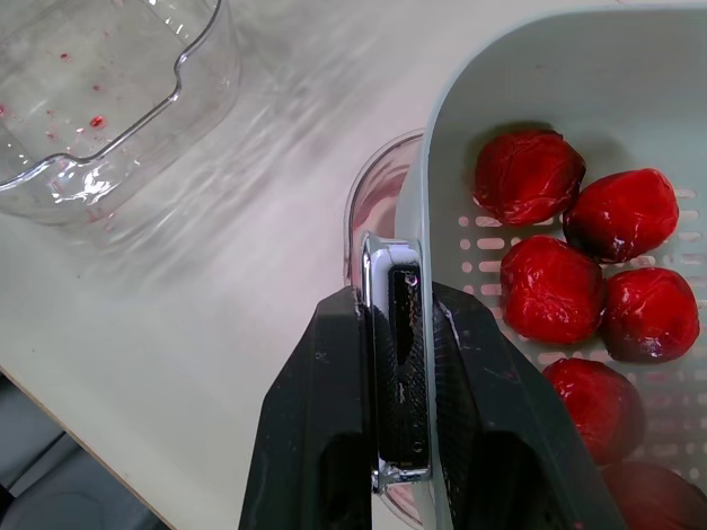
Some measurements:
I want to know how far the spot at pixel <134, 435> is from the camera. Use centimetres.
22.0 centimetres
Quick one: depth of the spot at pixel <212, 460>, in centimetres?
22.0 centimetres
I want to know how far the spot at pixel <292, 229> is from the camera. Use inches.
9.4 inches
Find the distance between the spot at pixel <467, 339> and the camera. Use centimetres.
6.9 centimetres
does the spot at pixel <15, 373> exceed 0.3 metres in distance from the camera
No
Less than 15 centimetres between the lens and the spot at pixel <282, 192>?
No
